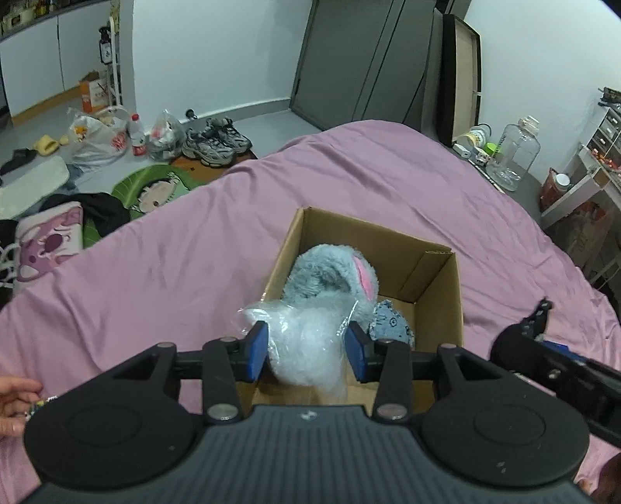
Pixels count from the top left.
<question>Depth reading at the grey plush at (333, 279), in centimetres?</question>
<answer>roughly 23.2 centimetres</answer>
<question>Depth to the purple bed at (388, 182), please. Measure in centimetres.</question>
<answer>roughly 44.7 centimetres</answer>
<question>How much is the distance from the grey plush at (333, 279) to the cardboard box at (438, 267), in centimetres?</question>
<answer>roughly 10.9 centimetres</answer>
